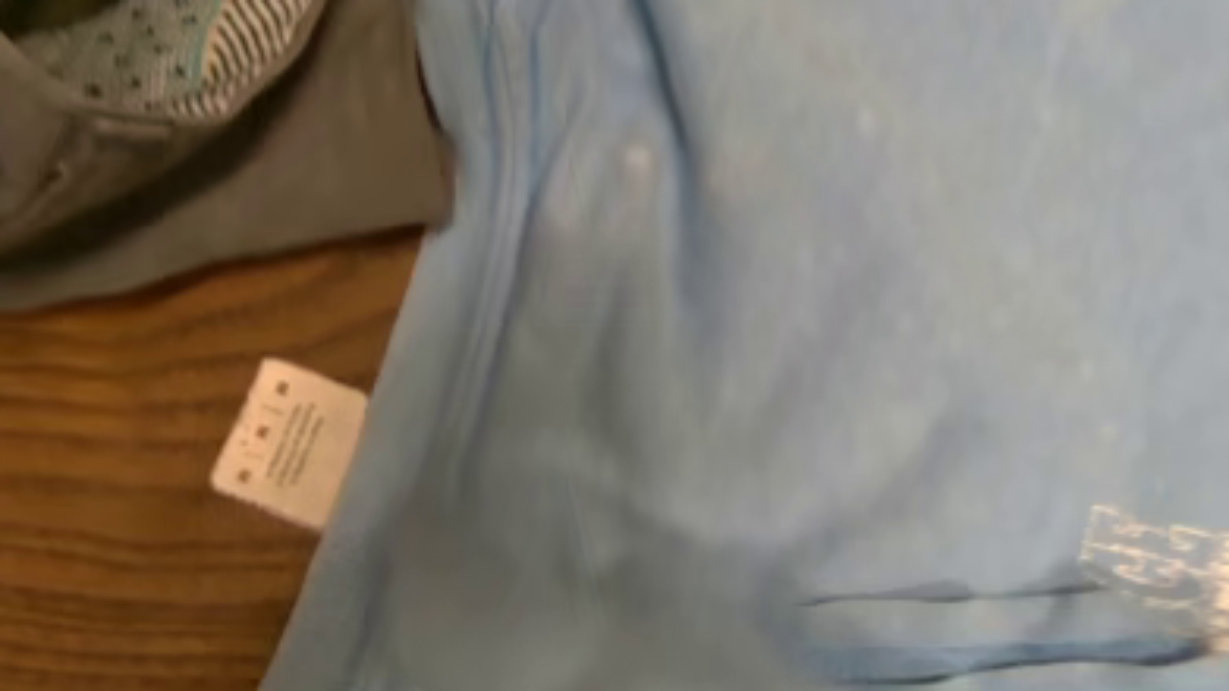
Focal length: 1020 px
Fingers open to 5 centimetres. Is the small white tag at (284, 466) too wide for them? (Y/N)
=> N
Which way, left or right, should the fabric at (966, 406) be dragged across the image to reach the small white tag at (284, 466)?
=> left
